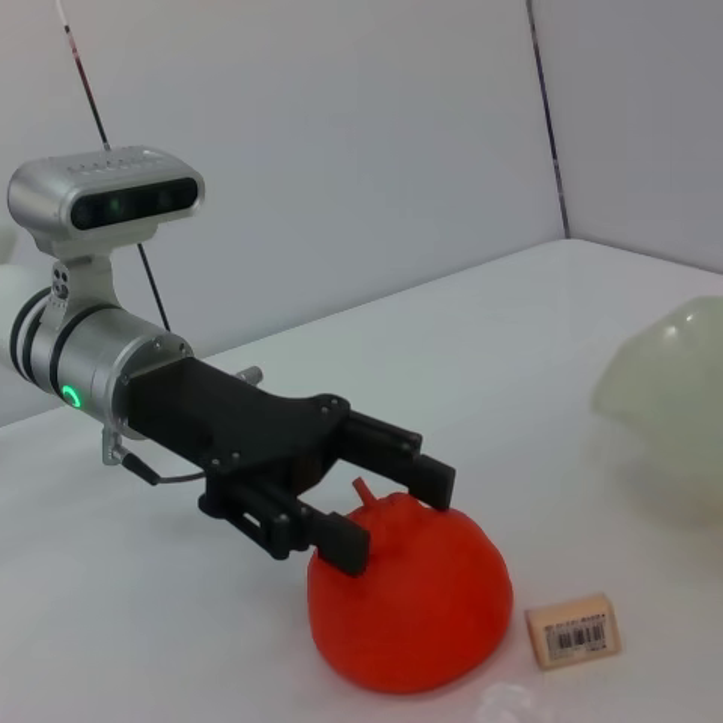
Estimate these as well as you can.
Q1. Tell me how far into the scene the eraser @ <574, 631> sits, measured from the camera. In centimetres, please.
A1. Somewhere near 35.0 centimetres.

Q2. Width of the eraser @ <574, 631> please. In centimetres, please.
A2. Roughly 3.1 centimetres.

